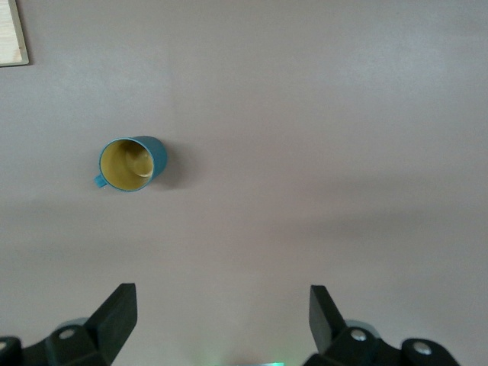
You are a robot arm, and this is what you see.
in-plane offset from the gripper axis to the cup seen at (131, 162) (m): 0.189 to the left / 0.057 up
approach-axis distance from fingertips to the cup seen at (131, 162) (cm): 37.1
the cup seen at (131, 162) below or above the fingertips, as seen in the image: above
